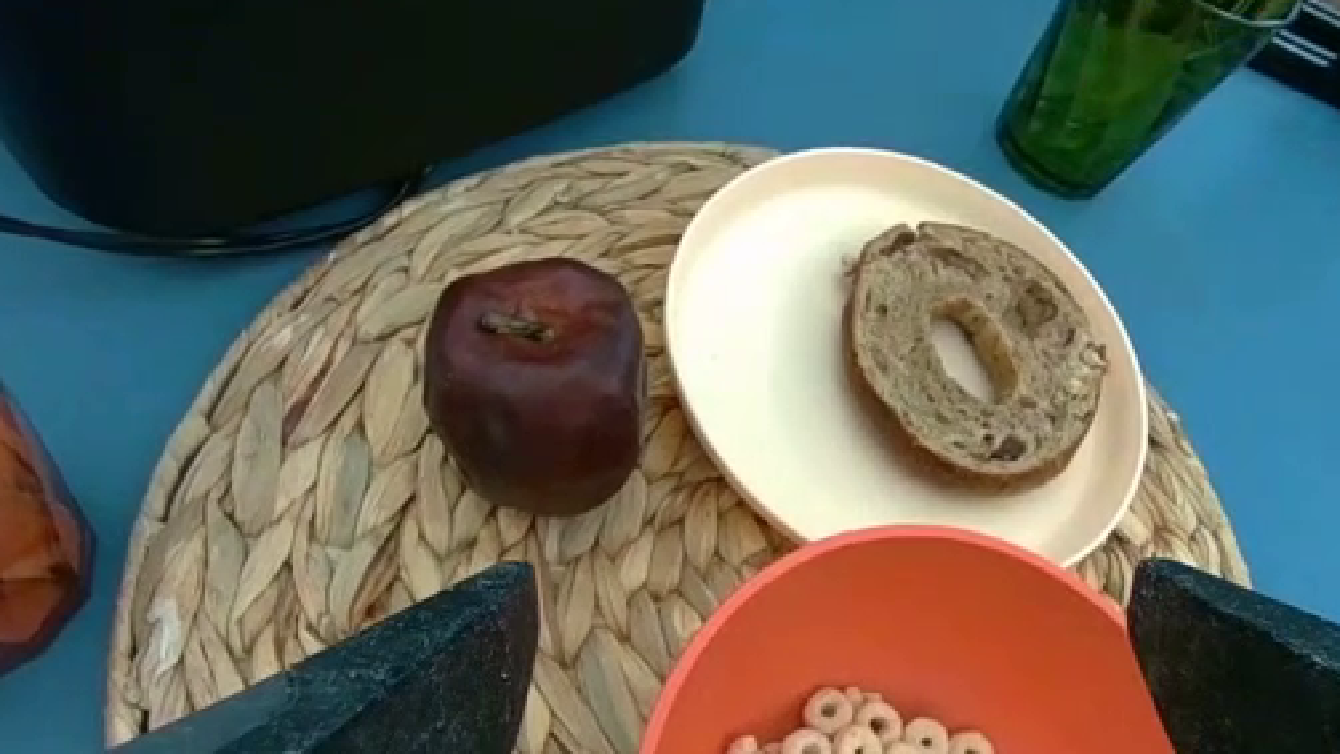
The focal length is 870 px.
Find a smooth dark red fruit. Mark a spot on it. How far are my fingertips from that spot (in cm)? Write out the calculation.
Where the fingertips would meet: pixel (854, 603), depth: about 11.0 cm
Smooth dark red fruit: pixel (534, 342), depth: about 21.0 cm
Forward = object depth - fingertip depth = 21.0 - 11.0 = 10.0 cm
Right of the fingertips: about -6.9 cm
Down from the fingertips: about -4.6 cm
Distance = sqrt(forward^2 + right^2 + down^2) = sqrt(10.0^2 + (-6.9)^2 + (-4.6)^2) = 13.0 cm
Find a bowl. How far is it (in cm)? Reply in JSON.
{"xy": [917, 614], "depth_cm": 23.6}
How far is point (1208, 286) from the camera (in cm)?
42.0
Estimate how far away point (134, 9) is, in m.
0.20
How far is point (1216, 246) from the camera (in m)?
0.44
